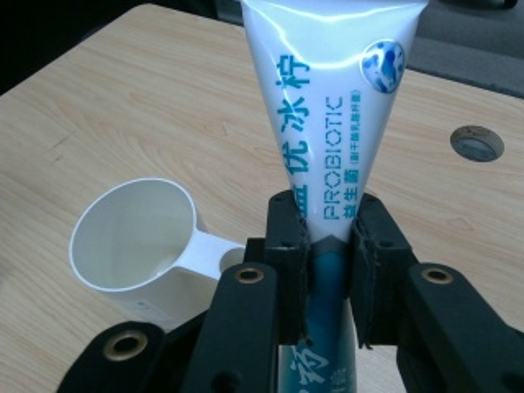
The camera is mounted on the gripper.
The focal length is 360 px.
How wide is the round dark port at <475, 143> from the gripper's point of view in inches? Leave out the unit. 1.9
dist the tube at <329, 115> to the round dark port at <475, 143> in inches? Leave out the unit. 12.9
Along the viewing direction, how far away is the tube at <329, 115> in inches? Leave out the unit. 2.9
Camera distance of the round dark port at <475, 143> in inches? Leave out the unit. 13.8
